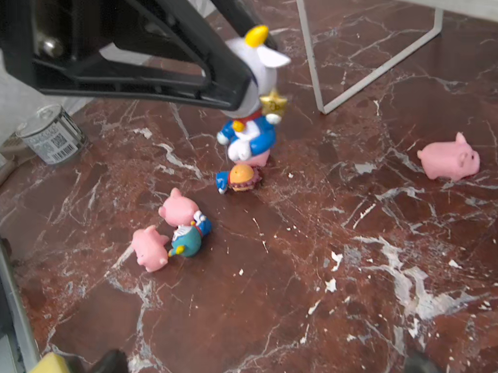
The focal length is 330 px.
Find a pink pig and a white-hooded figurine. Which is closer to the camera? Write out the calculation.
Pink pig: pixel (450, 158), depth ≈ 29.0 cm
White-hooded figurine: pixel (267, 109), depth ≈ 12.7 cm
Comparison: 12.7 < 29.0
Answer: white-hooded figurine
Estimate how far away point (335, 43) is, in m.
0.52
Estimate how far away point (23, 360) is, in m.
0.32
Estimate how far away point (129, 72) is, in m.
0.12
